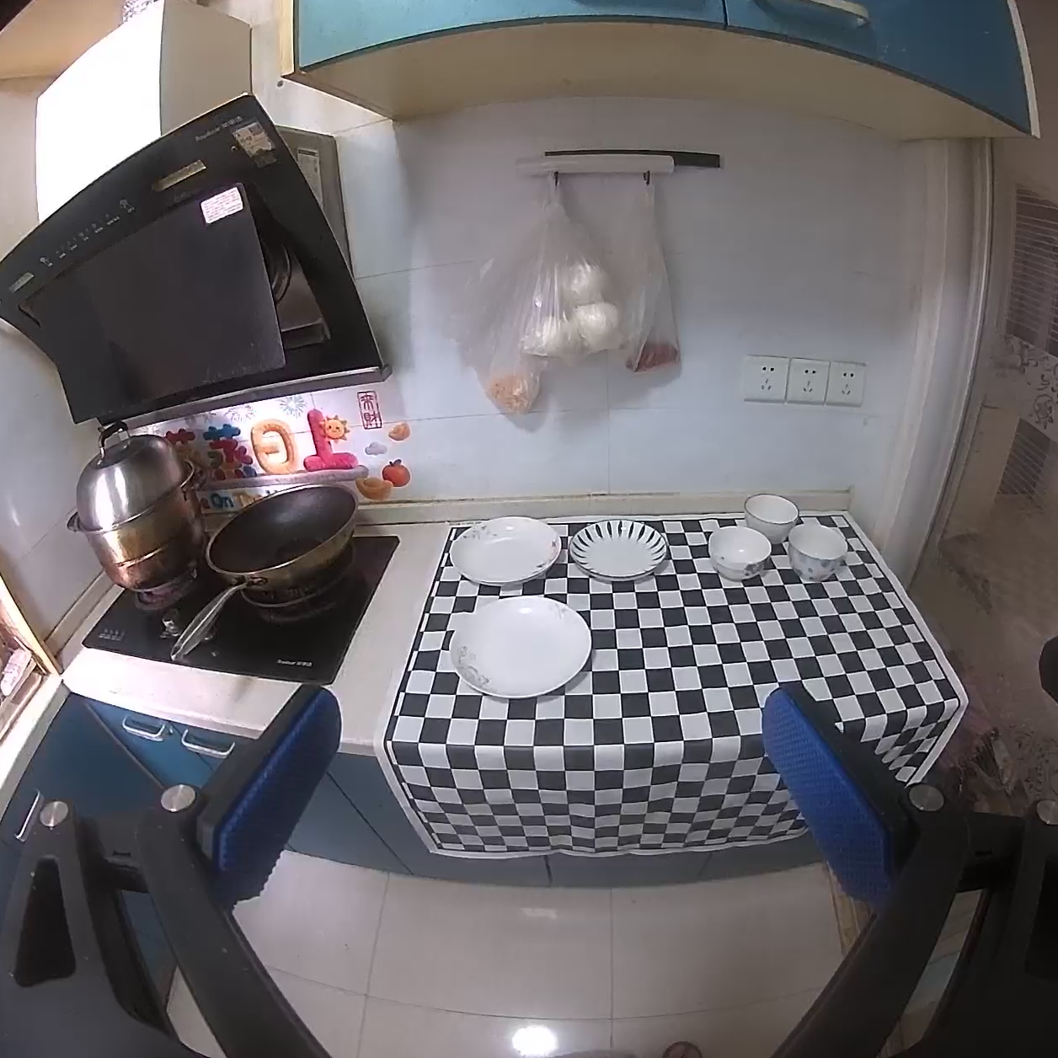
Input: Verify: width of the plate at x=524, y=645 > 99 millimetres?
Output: yes
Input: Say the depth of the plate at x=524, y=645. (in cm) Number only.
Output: 85.5
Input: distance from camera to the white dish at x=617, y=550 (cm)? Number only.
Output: 104.6
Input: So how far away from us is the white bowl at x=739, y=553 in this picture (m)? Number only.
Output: 0.977
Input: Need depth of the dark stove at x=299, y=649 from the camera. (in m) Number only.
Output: 0.853
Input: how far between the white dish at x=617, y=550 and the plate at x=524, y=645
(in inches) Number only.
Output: 12.1
